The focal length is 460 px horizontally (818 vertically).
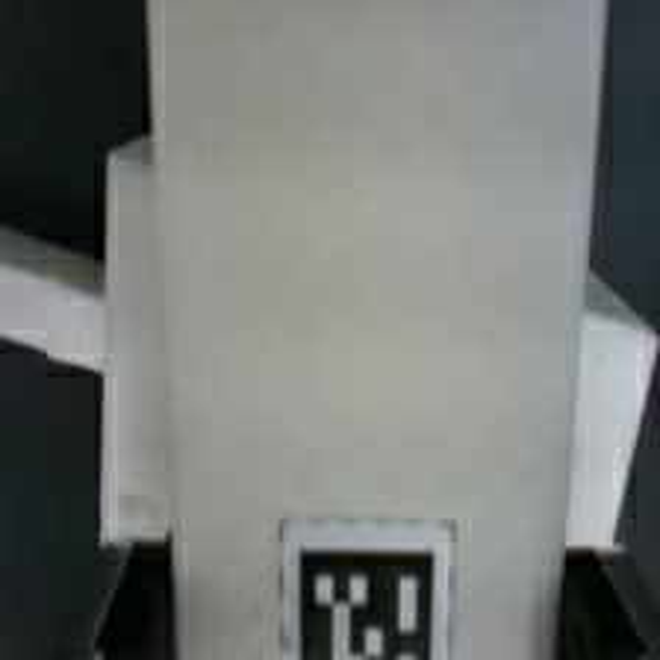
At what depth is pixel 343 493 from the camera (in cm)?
7.2

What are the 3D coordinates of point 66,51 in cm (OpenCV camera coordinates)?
(-13.1, -7.5, 22.7)

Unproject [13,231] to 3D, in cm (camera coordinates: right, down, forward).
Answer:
(-16.1, -2.6, 23.4)

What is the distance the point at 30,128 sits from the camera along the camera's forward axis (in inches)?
9.13

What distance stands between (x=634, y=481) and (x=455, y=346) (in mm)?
244

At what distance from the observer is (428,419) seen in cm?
7.1

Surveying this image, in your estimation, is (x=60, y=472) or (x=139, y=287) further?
(x=60, y=472)

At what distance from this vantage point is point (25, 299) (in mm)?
207

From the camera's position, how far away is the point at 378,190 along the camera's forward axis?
0.219 ft

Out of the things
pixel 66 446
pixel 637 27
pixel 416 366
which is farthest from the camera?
pixel 66 446

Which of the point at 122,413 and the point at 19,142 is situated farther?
the point at 19,142

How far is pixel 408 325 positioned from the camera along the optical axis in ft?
0.227

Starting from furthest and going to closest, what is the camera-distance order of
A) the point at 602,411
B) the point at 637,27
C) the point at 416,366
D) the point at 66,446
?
the point at 66,446 > the point at 637,27 > the point at 602,411 > the point at 416,366

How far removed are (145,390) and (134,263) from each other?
1.8 cm

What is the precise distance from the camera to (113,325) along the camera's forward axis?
0.379 ft

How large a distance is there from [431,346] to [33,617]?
292 millimetres

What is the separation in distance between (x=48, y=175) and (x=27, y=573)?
0.426 ft

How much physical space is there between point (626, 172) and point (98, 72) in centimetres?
25.8

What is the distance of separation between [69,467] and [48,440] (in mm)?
13

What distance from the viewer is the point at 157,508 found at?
0.120m

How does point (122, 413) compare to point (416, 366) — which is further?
point (122, 413)

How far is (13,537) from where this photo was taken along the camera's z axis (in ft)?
0.860

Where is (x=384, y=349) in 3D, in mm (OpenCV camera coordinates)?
(7, 2, 70)
